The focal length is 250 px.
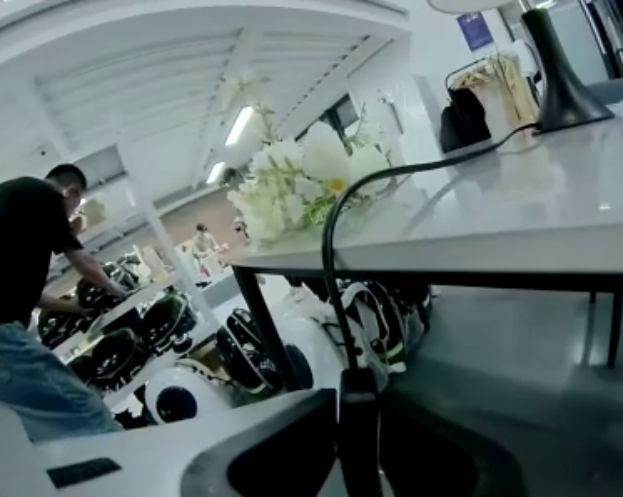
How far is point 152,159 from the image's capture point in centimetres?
395.9

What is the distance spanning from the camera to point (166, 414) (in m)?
0.93

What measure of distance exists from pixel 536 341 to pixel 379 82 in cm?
382.3

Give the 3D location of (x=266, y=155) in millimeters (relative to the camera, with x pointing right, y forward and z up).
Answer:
(-42, 230, 85)

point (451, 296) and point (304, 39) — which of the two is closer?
point (451, 296)

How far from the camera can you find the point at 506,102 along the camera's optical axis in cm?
199.2

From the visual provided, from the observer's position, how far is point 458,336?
36.14 inches

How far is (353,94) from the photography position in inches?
148.33

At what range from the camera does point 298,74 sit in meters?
3.58

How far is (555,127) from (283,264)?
28.6 centimetres

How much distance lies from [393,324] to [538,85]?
2697 millimetres

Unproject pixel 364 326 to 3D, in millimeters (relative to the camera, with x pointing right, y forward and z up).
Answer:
(183, 843, -272)

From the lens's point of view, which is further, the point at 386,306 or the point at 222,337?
the point at 222,337

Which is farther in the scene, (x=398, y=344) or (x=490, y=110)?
(x=490, y=110)

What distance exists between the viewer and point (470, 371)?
72.9 centimetres

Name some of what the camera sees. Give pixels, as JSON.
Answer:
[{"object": "table", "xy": [617, 209]}]

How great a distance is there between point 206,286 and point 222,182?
3393mm

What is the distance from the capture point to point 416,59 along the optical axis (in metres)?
2.70
